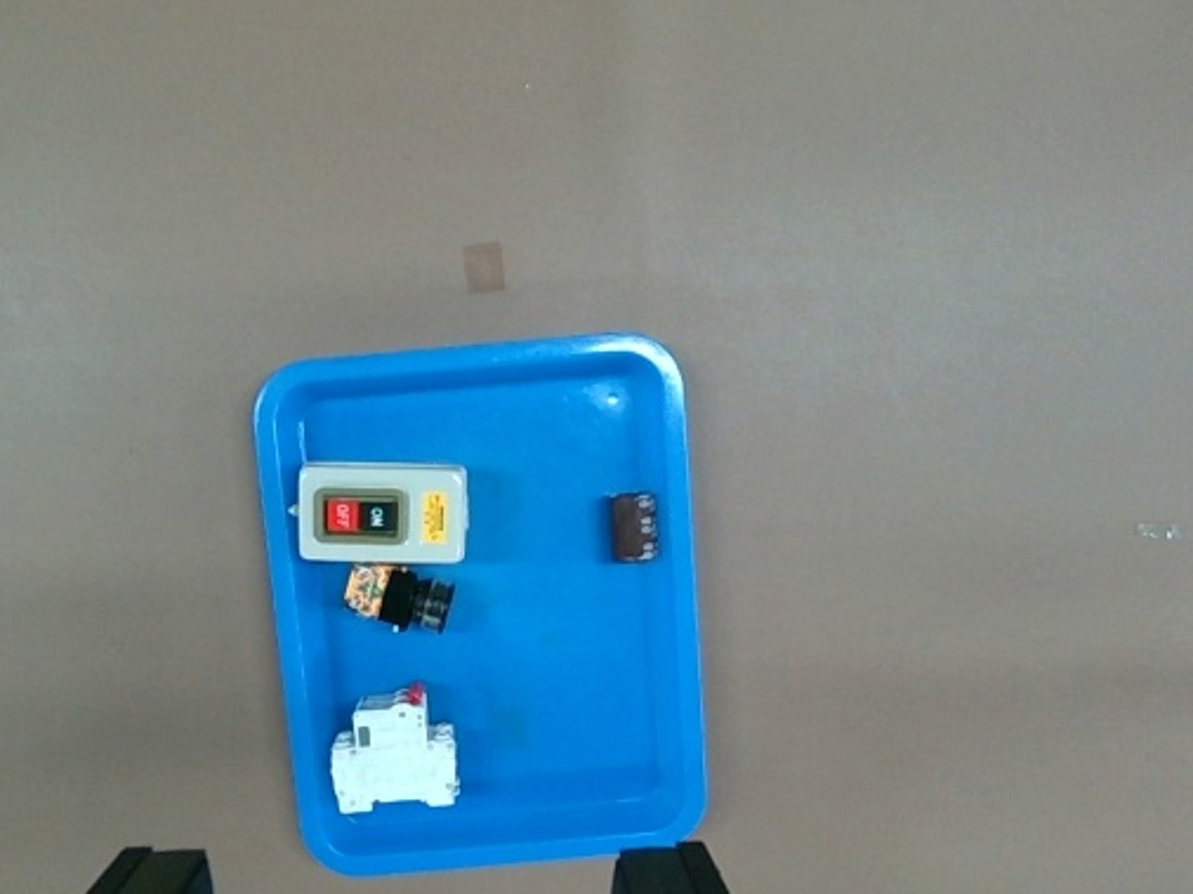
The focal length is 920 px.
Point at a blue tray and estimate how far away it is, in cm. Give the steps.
Location: (562, 671)
Opposite edges: (463, 346), (510, 861)
Span in pixels = √((510 - 463)² + (861 - 346)²) = 517 px
Actual span ≈ 32.8 cm
Distance = focal length × actual span / span in pixels = 920 × 32.8 / 517 = 58.4 cm
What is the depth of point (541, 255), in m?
0.572
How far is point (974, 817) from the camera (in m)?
0.624
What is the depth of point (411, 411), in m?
0.584
